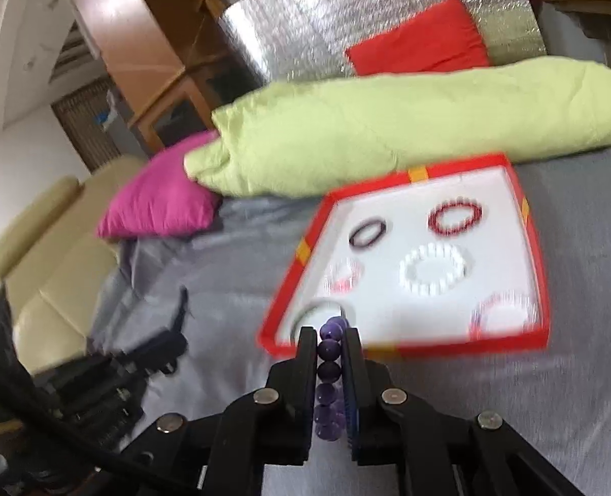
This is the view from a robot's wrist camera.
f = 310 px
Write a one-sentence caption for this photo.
A robot gripper holds a purple beaded bracelet near a red-rimmed tray of bracelets on a grey cloth.
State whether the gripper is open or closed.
The gripper is nearly closed, with its jaws holding a string of purple beads.
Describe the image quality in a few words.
Soft and slightly blurry, with fair indoor lighting.
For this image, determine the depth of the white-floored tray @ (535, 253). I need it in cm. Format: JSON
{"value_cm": 21.0}
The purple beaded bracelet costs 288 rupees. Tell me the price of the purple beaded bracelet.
The purple beaded bracelet costs 288 rupees.
